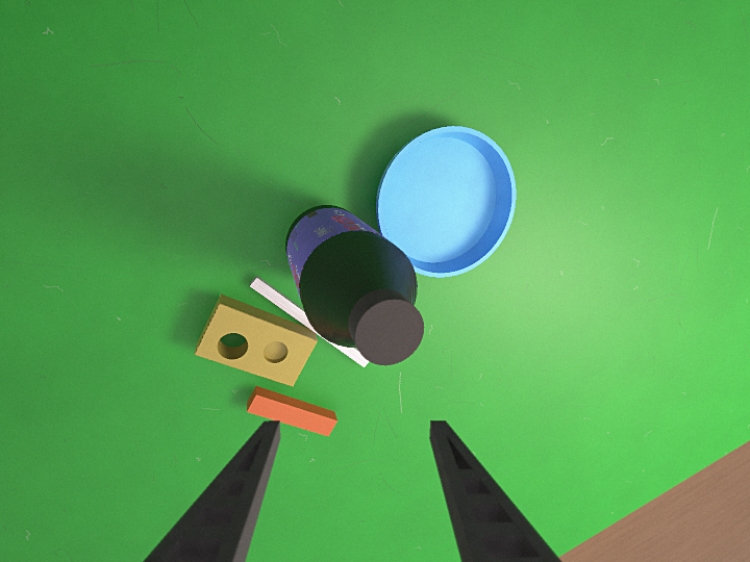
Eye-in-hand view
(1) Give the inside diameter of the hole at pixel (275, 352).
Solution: 1.8 cm.
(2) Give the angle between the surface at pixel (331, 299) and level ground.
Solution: 61°.
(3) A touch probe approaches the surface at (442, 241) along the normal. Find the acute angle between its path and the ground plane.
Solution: 90°.
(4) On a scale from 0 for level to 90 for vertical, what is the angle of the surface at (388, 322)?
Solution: 0°.
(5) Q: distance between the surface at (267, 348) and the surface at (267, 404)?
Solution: 4.9 cm.
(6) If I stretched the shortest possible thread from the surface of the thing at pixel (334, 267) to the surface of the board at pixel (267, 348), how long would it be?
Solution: 3.5 cm.
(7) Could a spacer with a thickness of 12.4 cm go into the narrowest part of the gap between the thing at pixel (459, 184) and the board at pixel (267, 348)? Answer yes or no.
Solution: No.
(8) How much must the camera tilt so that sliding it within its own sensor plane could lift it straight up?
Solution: 66°.
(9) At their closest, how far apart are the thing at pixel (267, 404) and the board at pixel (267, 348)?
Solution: 1.9 cm.
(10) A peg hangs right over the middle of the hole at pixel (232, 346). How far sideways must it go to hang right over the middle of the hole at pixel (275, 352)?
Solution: 3.1 cm.
